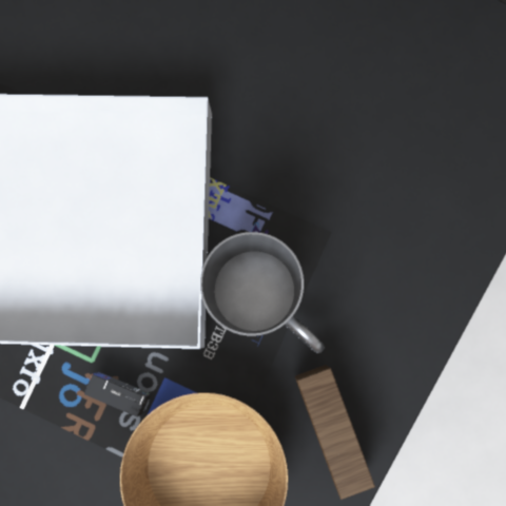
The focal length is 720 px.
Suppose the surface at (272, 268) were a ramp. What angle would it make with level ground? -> 0°
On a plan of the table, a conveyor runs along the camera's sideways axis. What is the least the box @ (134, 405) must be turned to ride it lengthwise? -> 22°
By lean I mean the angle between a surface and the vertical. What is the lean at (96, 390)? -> 90°
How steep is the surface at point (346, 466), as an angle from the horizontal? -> 0°
